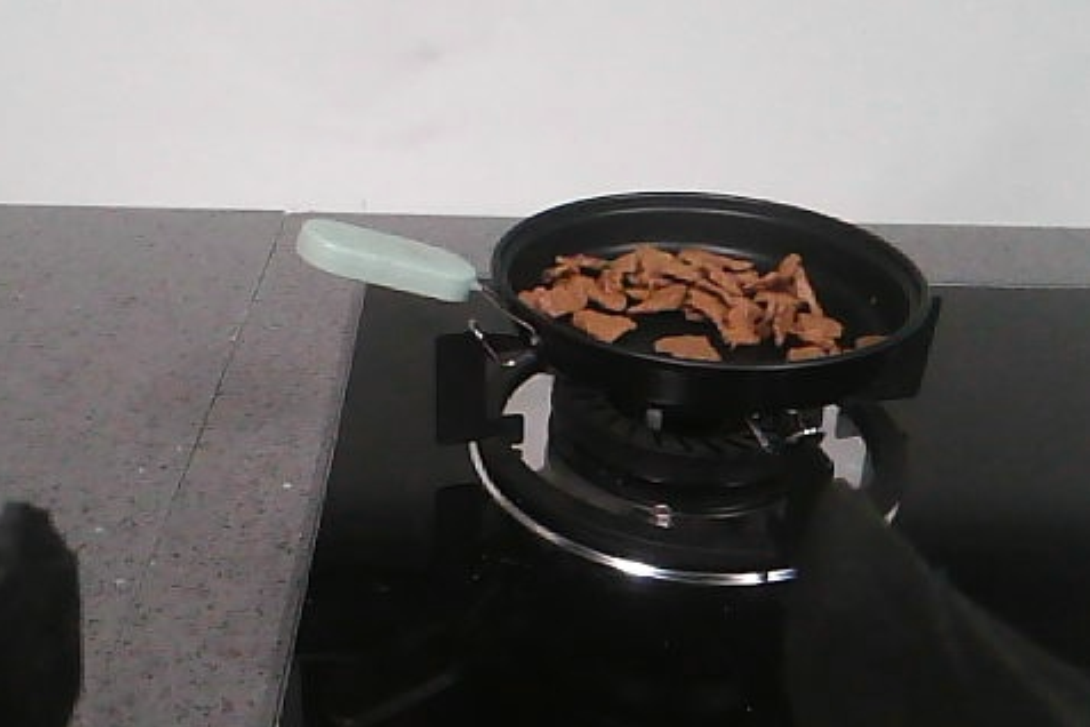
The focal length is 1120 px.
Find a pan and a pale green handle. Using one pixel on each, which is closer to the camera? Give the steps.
Pan: at (871, 286), depth: about 45.1 cm
Pale green handle: at (343, 250), depth: about 37.6 cm
Depths: 37.6 < 45.1
Closer: pale green handle
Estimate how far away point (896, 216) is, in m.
0.716
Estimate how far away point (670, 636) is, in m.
0.379
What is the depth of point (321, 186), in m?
0.709
